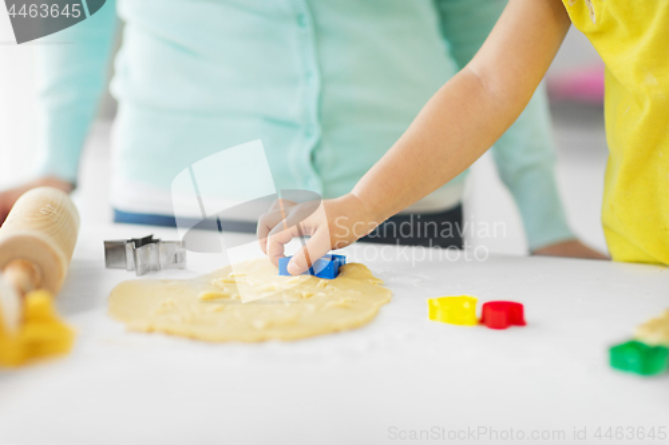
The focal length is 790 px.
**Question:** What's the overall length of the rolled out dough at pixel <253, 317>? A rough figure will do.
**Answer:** That's around 10 in.

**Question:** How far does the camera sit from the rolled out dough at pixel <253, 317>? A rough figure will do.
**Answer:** Roughly 26 in from the viewpoint.

